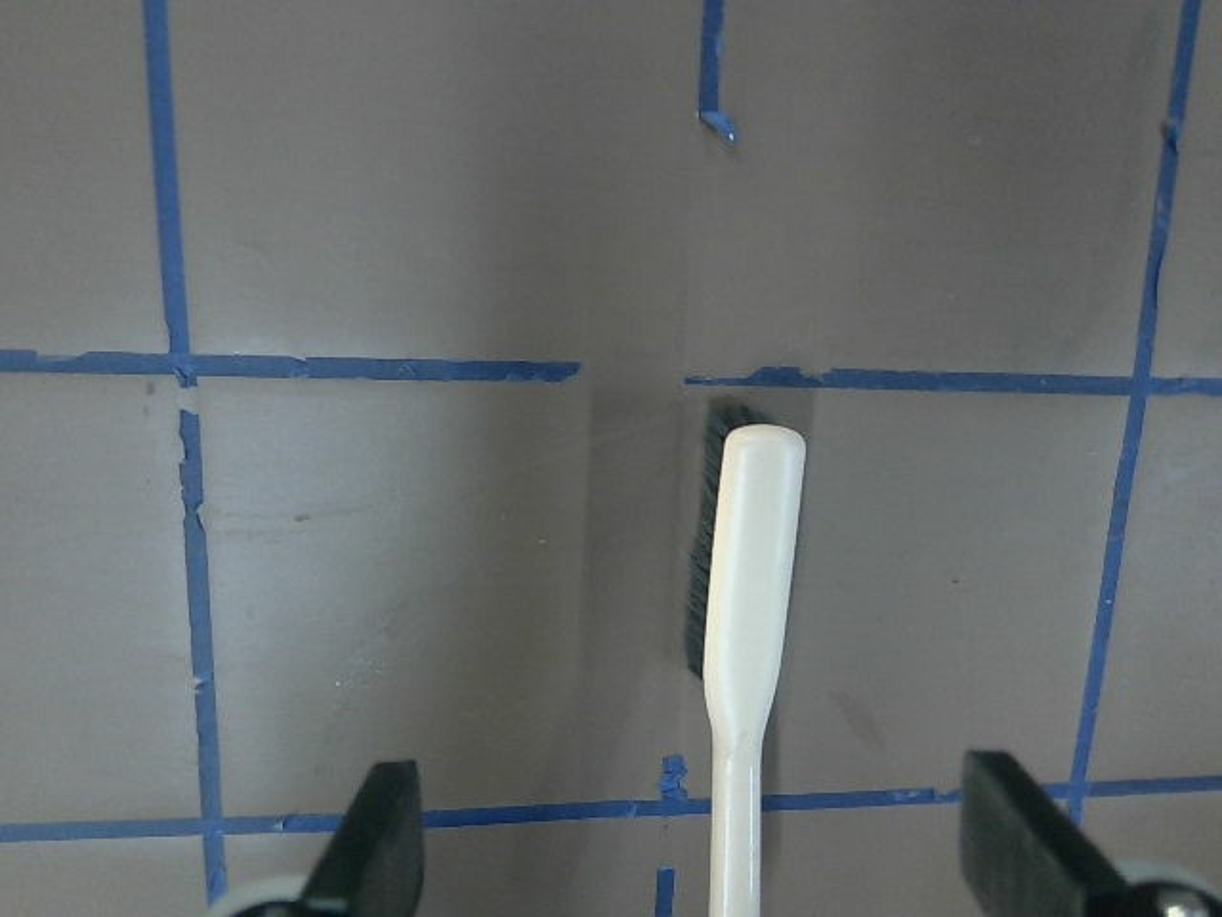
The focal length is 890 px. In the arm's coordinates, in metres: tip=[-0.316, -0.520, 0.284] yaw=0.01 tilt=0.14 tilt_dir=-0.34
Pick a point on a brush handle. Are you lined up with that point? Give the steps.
Brush handle: at (766, 457)
Where the gripper would land: (566, 484)
Error right in the image ≈ 0.088 m
Error up in the image ≈ 0.018 m
Image right, in the arm's axes = (cos(yaw), sin(yaw)) = (cos(0.01), sin(0.01)) = (1.000, 0.010)
Image up, in the arm's axes = (-sin(yaw), cos(yaw)) = (-0.010, 1.000)
Move = error right * image right + error up * image up = 0.088 * (1.000, 0.010) + 0.018 * (-0.010, 1.000) = (0.088, 0.019) m
Goal = tip + move = (-0.316, -0.520) + (0.088, 0.019) = (-0.228, -0.501) m
Distance to move = sqrt(0.088^2 + 0.019^2) = 0.090 m
Lined up (within 0.02 m)? 0.090 >= 0.02, so no
